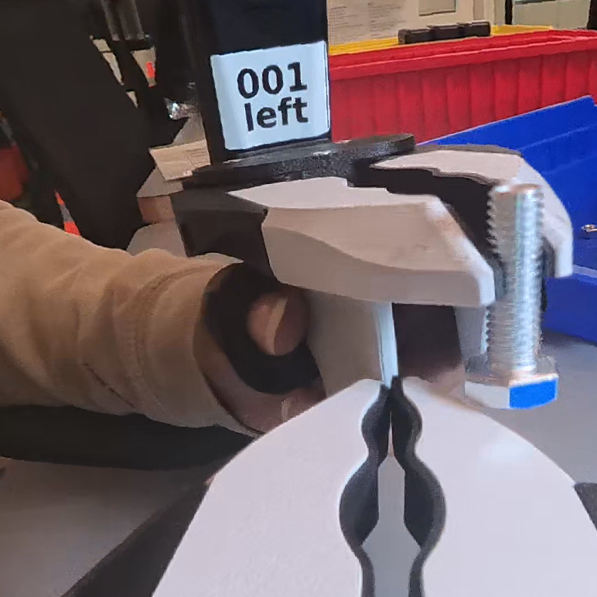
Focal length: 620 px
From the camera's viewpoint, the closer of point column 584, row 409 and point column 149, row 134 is point column 584, row 409.
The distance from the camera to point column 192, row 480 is 31.9 centimeters.
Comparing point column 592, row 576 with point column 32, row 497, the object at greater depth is point column 32, row 497.
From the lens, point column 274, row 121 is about 23.7 centimeters away.
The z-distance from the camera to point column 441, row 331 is 17.9 centimeters.
